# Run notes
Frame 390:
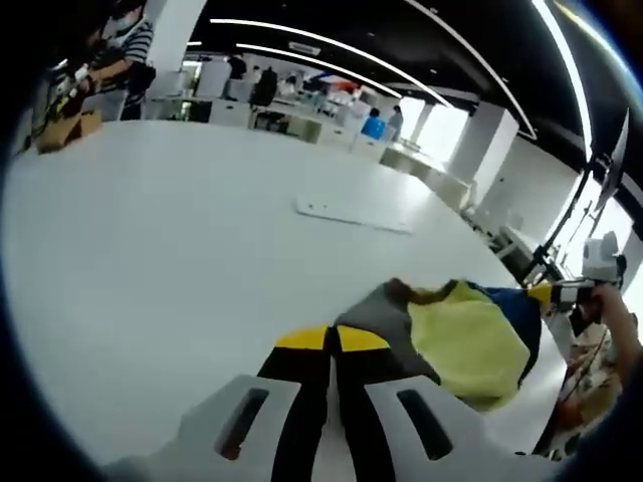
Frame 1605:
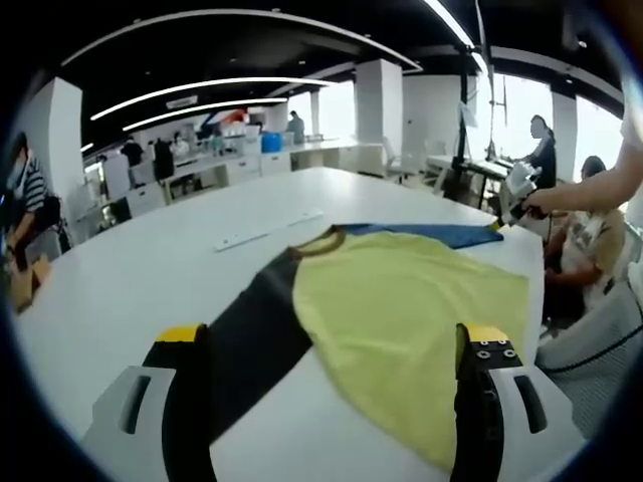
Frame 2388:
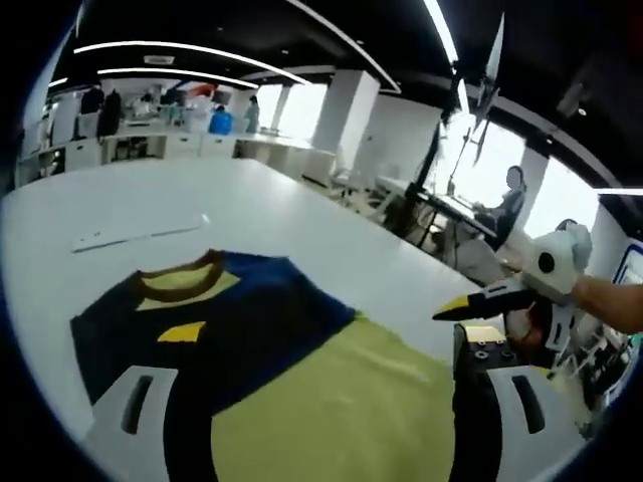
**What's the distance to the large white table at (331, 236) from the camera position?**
46.5 centimetres

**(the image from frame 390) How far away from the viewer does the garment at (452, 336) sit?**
21.1 centimetres

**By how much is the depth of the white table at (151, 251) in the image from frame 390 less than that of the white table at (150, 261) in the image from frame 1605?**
18.1 centimetres

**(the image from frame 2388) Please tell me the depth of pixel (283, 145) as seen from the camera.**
257.4 centimetres

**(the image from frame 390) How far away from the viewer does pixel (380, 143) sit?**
221.2 centimetres

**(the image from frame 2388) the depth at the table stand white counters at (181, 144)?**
154.4 centimetres

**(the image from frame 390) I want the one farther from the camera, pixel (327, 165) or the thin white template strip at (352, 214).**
Pixel (327, 165)

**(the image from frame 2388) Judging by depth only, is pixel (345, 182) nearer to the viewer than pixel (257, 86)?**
Yes

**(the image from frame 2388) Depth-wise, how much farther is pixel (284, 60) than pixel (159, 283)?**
341.5 centimetres

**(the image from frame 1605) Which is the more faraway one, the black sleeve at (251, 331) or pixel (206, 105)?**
Pixel (206, 105)

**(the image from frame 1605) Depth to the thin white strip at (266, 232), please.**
49.3 centimetres

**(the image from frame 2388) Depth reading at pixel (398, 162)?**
402.6 centimetres

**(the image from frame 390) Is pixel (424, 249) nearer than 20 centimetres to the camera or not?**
No

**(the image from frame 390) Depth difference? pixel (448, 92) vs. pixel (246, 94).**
199.0 centimetres

